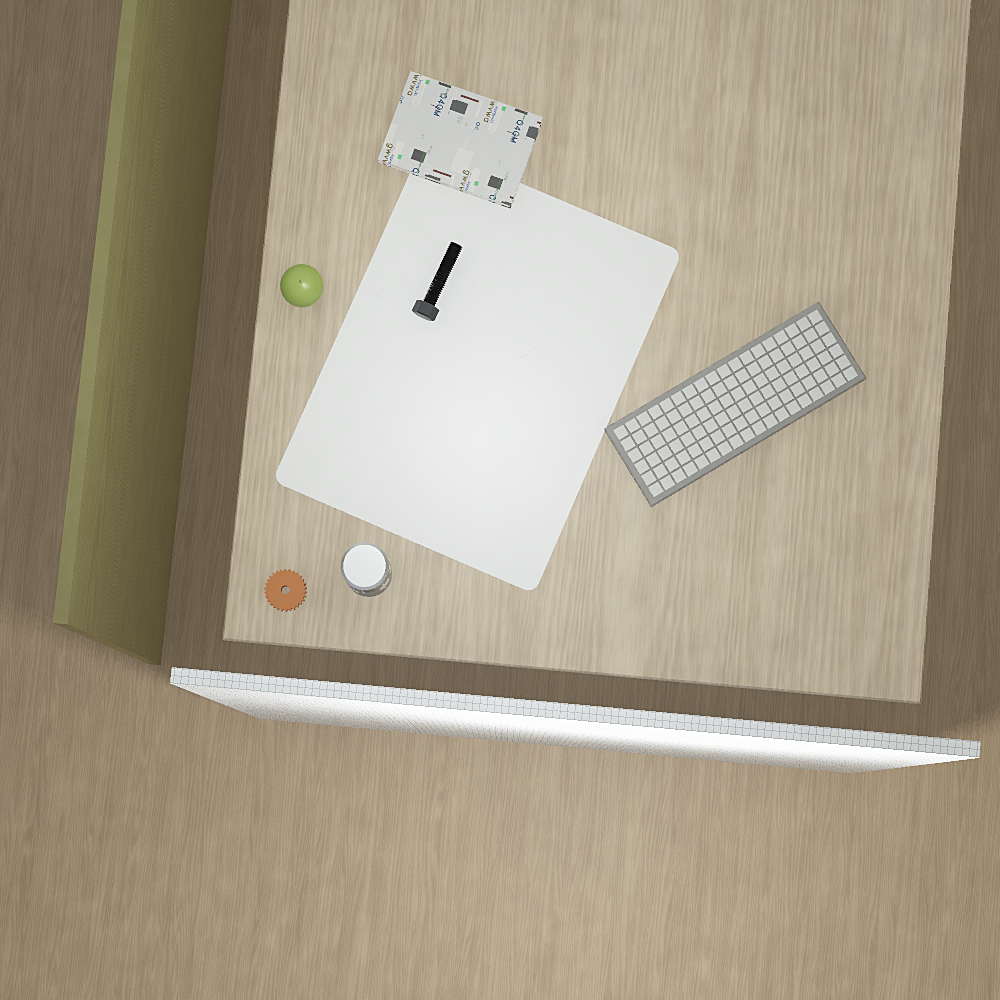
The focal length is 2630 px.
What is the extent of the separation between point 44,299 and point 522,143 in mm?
1140

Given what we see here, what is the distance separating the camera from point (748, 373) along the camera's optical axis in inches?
146.98

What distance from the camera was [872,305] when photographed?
3.761 m

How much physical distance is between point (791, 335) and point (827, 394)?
9.8 centimetres

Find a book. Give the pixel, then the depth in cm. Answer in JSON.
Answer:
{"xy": [460, 139], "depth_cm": 377.1}

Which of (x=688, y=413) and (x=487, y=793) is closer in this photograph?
(x=688, y=413)

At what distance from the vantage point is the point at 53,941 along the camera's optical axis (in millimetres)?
4412

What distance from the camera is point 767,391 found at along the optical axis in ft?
12.228

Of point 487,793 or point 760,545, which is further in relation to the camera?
point 487,793

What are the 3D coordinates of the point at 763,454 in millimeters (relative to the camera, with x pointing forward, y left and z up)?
(3735, -375, 65)

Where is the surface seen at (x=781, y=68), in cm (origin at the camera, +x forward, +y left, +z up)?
(380.3, -40.8, 62.5)

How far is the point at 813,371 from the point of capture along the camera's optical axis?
3733mm

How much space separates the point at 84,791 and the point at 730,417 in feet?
4.582

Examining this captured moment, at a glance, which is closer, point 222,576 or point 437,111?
point 437,111

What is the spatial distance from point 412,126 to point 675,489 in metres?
0.645

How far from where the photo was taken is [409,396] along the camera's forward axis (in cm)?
374.4

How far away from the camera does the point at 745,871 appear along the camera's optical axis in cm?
442.5

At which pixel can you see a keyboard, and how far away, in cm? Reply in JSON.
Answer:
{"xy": [734, 404], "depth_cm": 372.8}

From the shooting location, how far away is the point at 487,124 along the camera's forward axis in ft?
12.380
